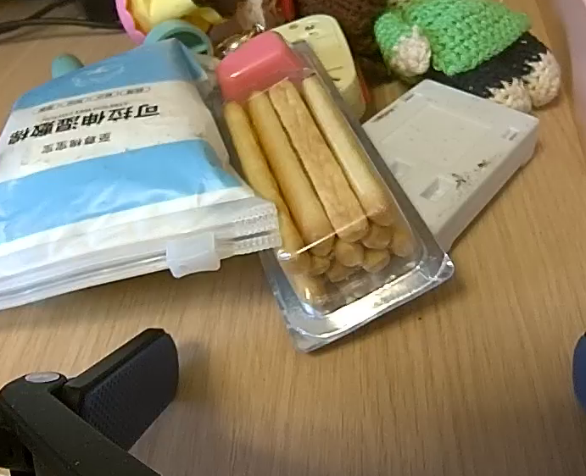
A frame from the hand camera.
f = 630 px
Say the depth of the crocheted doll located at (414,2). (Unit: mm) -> 234 mm
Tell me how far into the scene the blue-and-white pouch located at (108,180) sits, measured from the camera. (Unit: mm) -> 155 mm
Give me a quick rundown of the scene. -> A wooden surface holds a cluster of items: a blue-and-white zip pouch, a clear plastic tray of breadstick-like snacks, and a flat white box. Behind them are a green crocheted piece and some other colourful small items. A black gripper part shows at the lower left.
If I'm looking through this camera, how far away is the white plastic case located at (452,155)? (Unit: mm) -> 189 mm
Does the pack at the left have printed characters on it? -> Yes, it has Chinese characters printed on it.
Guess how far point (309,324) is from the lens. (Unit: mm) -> 157 mm
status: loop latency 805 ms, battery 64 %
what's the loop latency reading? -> 805 ms
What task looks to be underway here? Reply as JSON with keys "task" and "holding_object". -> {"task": "possibly picking up or sorting items on a table", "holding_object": false}
